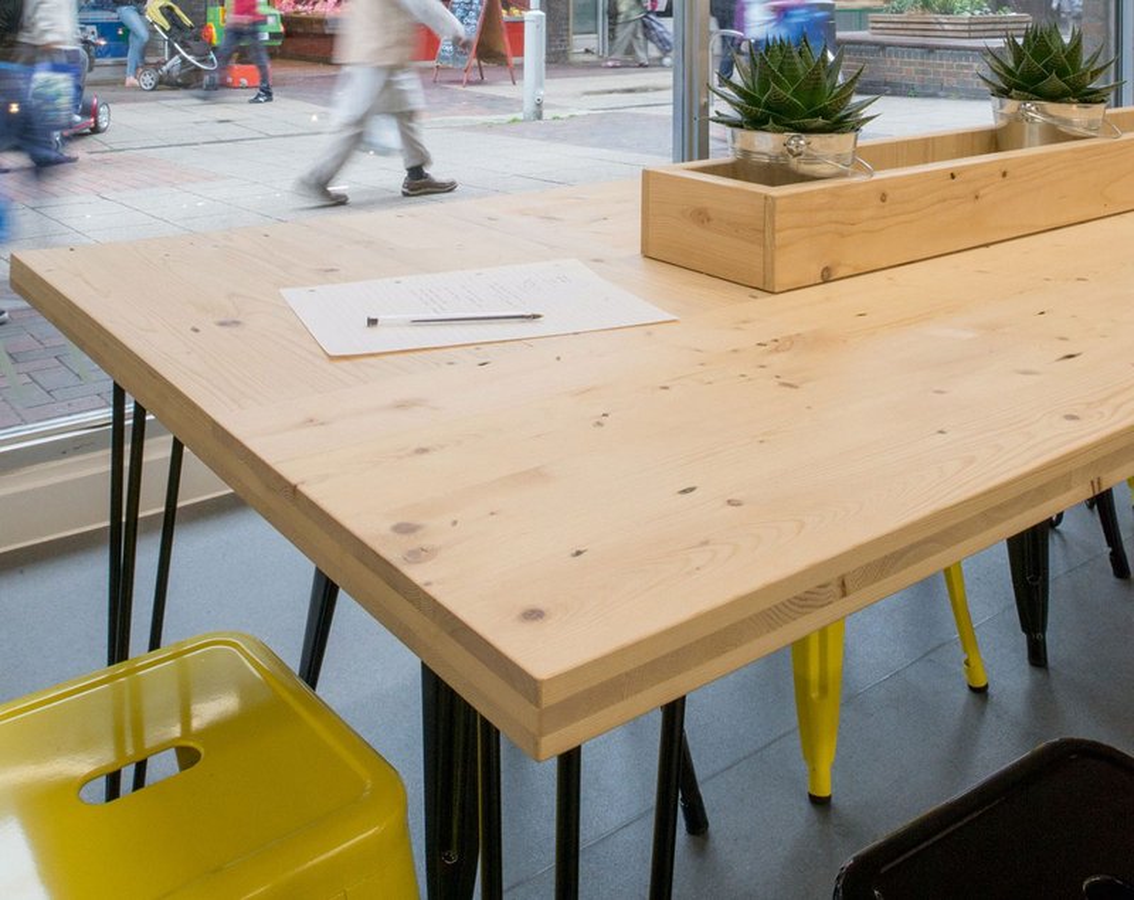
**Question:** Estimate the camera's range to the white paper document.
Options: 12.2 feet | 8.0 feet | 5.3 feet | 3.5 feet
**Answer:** 5.3 feet

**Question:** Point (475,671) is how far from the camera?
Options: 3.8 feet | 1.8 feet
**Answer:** 3.8 feet

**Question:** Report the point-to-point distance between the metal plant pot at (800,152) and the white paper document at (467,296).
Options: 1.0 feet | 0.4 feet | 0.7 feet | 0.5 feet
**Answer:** 1.0 feet

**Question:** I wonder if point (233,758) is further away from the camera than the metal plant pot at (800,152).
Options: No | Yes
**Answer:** No

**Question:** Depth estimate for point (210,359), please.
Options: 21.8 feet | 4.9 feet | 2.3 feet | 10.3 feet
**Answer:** 4.9 feet

